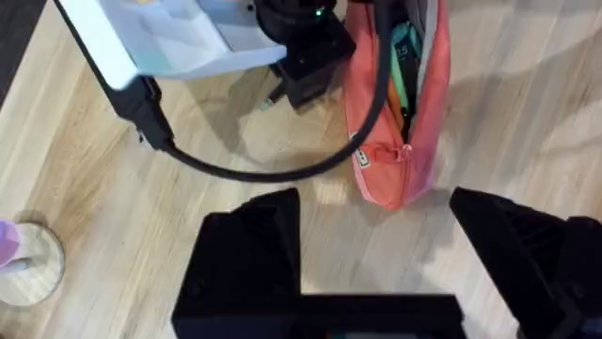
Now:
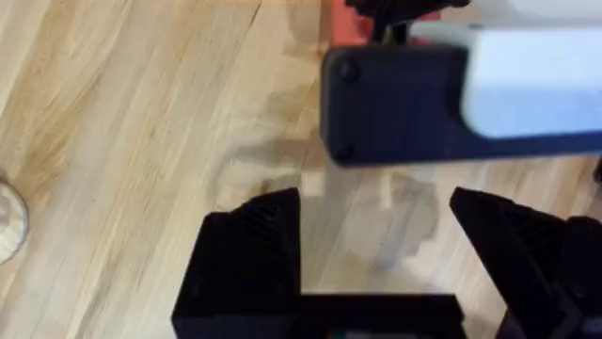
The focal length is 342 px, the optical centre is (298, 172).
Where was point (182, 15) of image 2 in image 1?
hidden
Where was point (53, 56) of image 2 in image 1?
[88, 110]
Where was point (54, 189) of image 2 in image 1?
[87, 232]
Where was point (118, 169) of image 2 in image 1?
[145, 212]
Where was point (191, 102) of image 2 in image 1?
[212, 148]
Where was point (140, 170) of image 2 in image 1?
[165, 214]
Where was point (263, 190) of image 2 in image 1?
hidden
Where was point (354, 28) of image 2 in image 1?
[363, 81]
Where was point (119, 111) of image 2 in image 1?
[147, 159]
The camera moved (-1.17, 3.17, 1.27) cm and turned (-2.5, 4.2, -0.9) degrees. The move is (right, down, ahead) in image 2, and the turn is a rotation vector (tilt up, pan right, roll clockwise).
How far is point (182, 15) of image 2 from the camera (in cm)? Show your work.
Same point in image 1: hidden, so can't triangulate
Estimated depth ≈ 39.0 cm
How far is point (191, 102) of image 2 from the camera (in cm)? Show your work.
Same point in image 1: (212, 148)
Lens distortion: small
Without the rotation = (212, 148) rotated by (2.5, -4.2, 0.9) degrees = (185, 131)
Shift in y = 131 − 102 = 29 px
Pixels from centre = 131 − 172 = -41 px
Depth = (focal length × move down − pixels from centre × move ahead) / shift = (342 × 3.17 − (-41) × 1.27) / 29 = (1084.14 − (-52.07)) / 29 = 1136.21 / 29 = 39.2 cm
